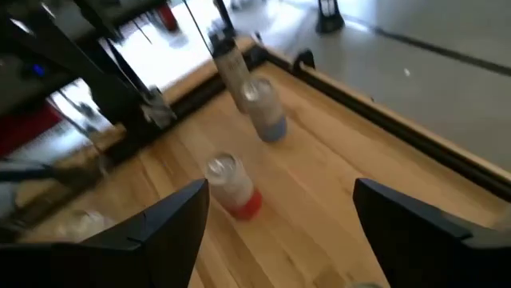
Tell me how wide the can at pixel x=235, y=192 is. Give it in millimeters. 58 mm
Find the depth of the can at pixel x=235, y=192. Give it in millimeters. 372 mm
